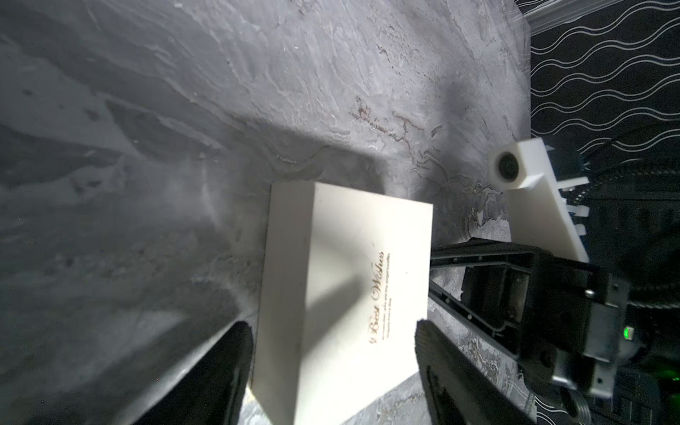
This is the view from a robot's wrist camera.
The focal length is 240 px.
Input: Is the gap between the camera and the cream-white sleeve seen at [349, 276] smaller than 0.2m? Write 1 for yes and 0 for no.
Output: 1
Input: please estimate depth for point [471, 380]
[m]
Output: 0.063m
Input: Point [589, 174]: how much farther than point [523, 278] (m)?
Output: 0.031m
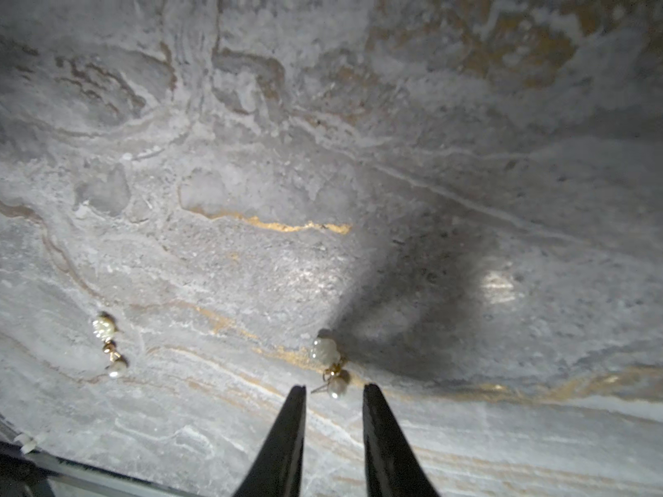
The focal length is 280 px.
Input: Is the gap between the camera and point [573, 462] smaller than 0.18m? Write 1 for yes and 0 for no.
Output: 1
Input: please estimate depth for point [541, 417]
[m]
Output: 0.097m
